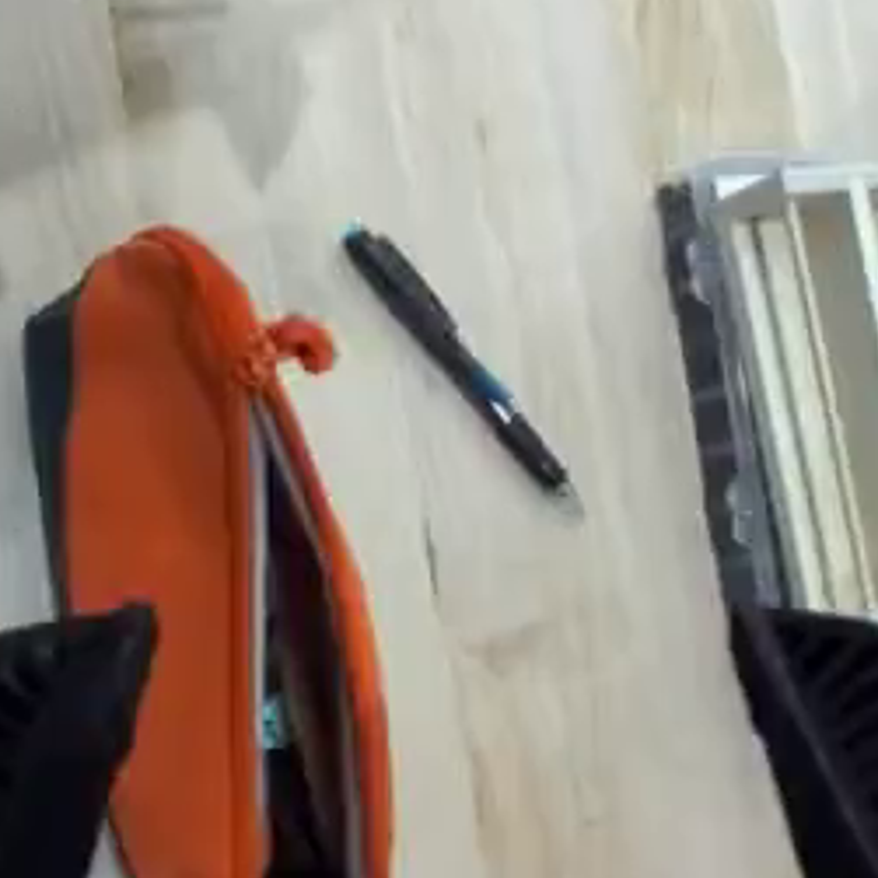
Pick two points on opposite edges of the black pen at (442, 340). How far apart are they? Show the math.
Real size ≈ 13.8 cm
Opposite edges: (351, 228), (575, 501)
Size in the image = √((575 − 351)² + (501 − 228)²) = 353 px
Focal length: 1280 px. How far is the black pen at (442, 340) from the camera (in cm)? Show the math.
Distance from the camera = focal length × real size ÷ size in the image = 1280 × 13.8 ÷ 353 = 50.0 cm
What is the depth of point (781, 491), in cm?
51.5
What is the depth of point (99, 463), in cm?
38.7
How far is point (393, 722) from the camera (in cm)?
47.6
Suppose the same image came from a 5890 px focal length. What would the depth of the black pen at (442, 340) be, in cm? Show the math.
Distance from the camera = focal length × real size ÷ size in the image = 5890 × 13.8 ÷ 353 = 230.3 cm
